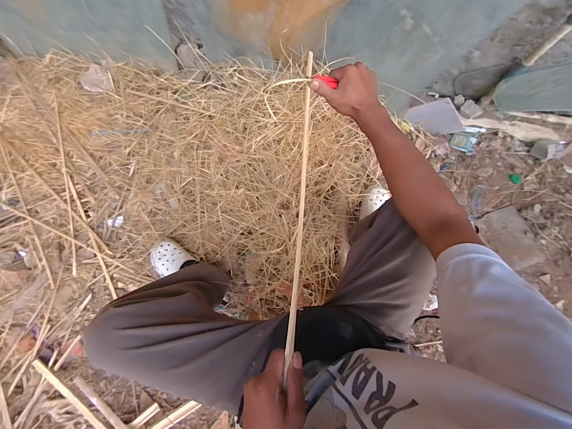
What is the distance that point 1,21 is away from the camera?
89.5cm

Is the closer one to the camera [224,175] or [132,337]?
[132,337]

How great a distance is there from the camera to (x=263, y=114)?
92.3 centimetres

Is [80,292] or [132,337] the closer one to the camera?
[132,337]

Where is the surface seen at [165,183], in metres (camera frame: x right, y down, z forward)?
(-0.424, -0.110, 0.882)

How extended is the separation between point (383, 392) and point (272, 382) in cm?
13.6

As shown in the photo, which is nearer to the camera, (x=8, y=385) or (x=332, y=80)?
(x=332, y=80)

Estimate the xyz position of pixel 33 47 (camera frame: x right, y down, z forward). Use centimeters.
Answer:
(-96.9, -64.1, 96.3)

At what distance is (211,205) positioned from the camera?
876mm

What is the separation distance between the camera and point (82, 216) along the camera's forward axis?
87.5cm

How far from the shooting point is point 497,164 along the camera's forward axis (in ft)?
3.179

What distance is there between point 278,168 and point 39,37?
3.353 feet

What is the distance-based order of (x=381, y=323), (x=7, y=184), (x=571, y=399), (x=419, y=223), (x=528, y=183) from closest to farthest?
(x=571, y=399)
(x=419, y=223)
(x=381, y=323)
(x=7, y=184)
(x=528, y=183)

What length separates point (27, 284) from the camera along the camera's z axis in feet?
2.660

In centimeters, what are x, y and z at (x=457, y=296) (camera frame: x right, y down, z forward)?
(20.3, 9.8, 29.6)

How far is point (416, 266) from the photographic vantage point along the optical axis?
0.455 m

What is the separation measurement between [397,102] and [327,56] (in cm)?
29.8

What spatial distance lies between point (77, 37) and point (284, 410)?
52.20 inches

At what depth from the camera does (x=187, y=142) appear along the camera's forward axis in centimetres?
89.2

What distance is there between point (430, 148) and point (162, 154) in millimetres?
1026

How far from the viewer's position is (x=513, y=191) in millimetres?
964

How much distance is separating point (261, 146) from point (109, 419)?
3.041 ft

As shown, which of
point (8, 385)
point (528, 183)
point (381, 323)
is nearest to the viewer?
point (381, 323)
